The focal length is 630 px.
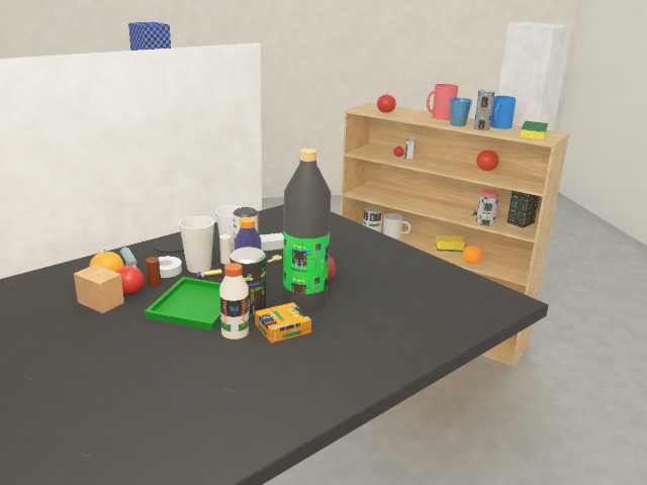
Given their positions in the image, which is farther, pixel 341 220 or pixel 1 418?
pixel 341 220

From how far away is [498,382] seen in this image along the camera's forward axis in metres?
2.214

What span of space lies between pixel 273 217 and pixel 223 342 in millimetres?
610

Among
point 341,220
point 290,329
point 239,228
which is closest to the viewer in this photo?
point 290,329

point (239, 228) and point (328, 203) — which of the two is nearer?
point (328, 203)

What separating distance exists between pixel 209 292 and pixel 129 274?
160 millimetres

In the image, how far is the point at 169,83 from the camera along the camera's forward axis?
5.461 feet

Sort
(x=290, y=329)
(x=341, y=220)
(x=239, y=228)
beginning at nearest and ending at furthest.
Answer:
(x=290, y=329) < (x=239, y=228) < (x=341, y=220)

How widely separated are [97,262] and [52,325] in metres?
0.173

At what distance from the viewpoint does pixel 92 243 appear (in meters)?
1.666

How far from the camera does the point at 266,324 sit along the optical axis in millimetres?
1131

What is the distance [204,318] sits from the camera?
1190 mm

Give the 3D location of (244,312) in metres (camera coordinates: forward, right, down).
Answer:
(1.123, -0.141, 0.125)

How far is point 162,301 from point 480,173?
4.502ft

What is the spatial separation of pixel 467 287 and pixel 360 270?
0.236 meters

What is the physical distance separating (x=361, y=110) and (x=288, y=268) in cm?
128.4

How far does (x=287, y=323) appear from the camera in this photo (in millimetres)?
1135

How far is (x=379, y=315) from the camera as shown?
1227 millimetres

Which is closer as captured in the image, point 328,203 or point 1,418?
point 1,418

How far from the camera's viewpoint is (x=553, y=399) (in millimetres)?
2134

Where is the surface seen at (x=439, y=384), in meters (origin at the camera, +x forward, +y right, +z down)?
(2.192, 0.402, 0.493)

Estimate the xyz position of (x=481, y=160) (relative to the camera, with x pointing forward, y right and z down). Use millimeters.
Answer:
(2227, 558, -291)

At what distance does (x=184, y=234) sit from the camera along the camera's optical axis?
1.332 m
